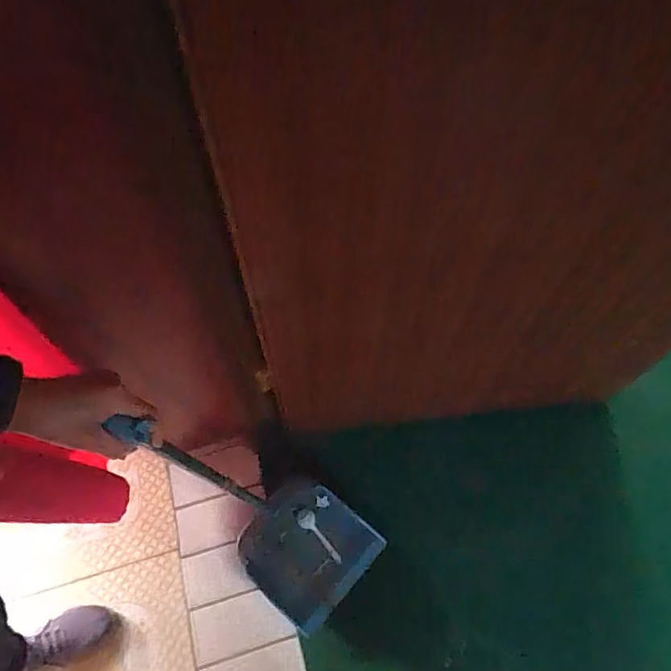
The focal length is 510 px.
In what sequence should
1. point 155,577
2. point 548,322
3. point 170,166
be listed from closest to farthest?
point 170,166
point 548,322
point 155,577

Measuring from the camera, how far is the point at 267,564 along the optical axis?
1.04 m

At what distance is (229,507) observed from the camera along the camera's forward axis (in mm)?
1100

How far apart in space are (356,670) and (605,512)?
1.964 feet

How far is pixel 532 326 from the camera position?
82.6 cm

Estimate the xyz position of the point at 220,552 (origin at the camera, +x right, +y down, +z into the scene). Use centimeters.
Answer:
(-24.2, 45.4, 106.7)

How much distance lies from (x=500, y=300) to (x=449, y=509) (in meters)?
0.61

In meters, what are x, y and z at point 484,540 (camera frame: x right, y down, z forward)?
(0.331, 0.454, 1.130)

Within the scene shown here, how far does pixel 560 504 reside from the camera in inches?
44.26

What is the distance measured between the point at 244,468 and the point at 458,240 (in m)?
0.80

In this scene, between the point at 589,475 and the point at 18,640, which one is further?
the point at 589,475

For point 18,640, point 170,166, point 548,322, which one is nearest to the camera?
point 170,166

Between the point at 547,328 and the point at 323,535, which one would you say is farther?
the point at 323,535

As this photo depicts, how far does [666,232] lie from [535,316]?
20.9 cm

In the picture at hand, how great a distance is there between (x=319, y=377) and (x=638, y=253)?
1.746ft

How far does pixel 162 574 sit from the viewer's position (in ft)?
3.44

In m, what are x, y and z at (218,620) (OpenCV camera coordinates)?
(-0.230, 0.561, 1.002)

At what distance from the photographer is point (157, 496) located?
3.689 ft

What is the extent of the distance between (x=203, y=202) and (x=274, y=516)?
72.3 cm

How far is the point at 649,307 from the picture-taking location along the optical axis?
831 mm

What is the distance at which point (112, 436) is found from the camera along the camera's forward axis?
1.523 feet

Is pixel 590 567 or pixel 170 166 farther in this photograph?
pixel 590 567

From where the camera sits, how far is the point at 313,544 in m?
1.03
